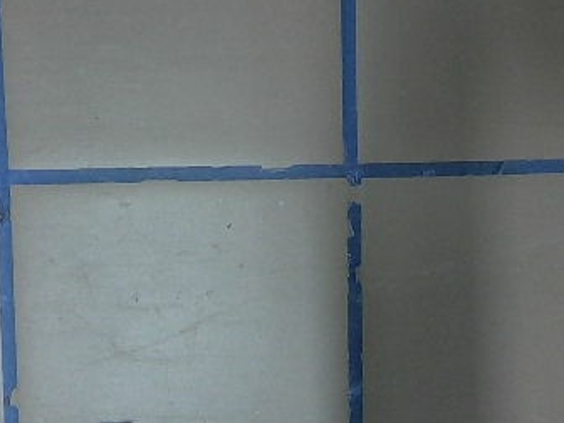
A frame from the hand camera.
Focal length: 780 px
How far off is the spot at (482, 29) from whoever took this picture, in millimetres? 520 mm
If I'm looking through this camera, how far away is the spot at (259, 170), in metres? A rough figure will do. 0.53 m
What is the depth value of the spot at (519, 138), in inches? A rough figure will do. 21 in
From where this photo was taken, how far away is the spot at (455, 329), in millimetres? 550 mm
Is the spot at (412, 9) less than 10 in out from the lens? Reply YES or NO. NO
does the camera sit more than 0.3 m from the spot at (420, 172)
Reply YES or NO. YES
